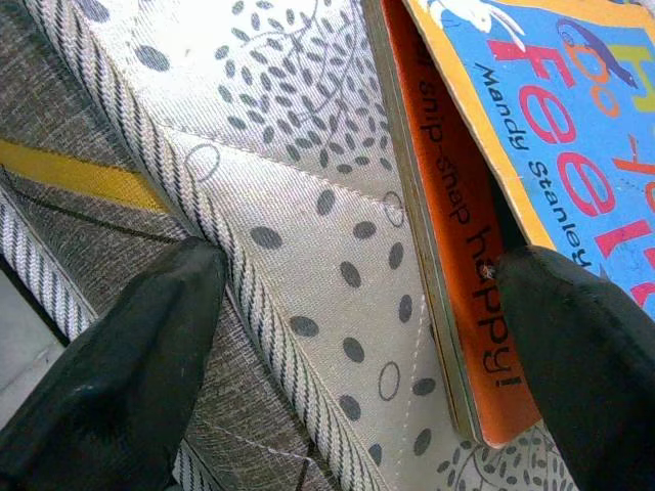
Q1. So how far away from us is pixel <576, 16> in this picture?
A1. 19.0 cm

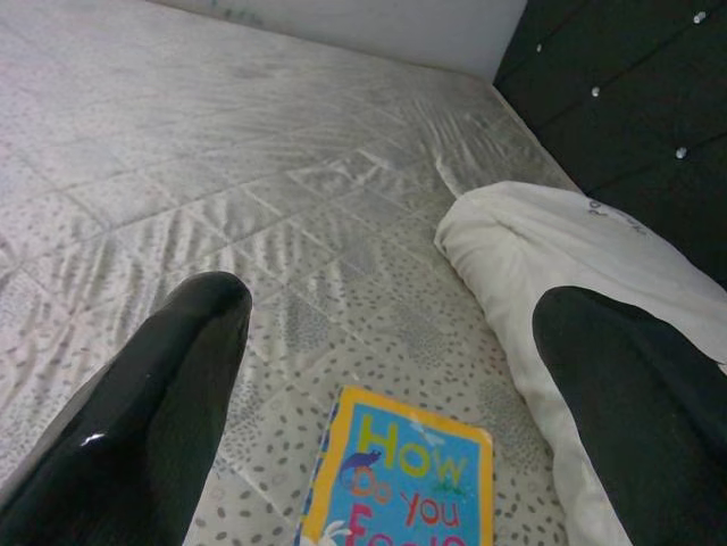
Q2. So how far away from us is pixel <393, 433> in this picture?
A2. 47.2 cm

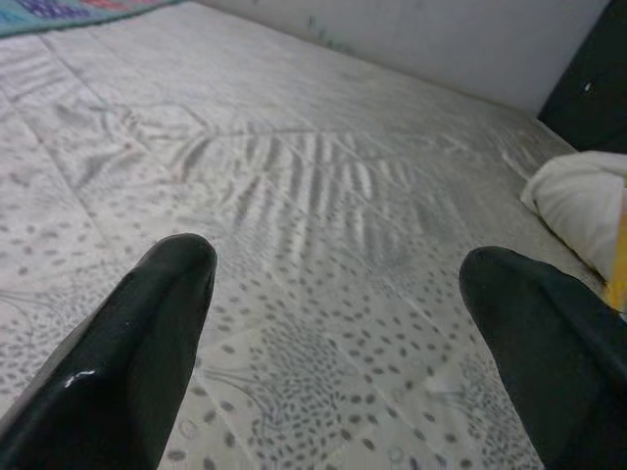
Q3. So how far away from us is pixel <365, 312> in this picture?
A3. 35.0 cm

